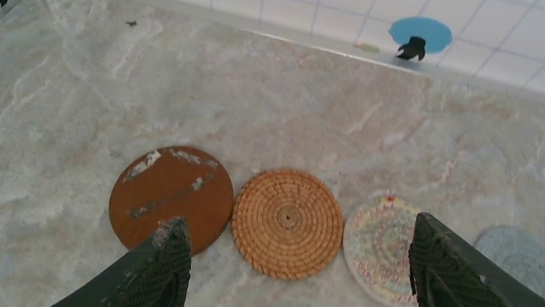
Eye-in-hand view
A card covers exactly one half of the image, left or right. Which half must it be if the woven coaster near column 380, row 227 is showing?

left

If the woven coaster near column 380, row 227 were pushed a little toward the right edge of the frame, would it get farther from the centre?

yes

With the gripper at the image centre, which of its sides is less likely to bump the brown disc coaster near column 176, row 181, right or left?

right

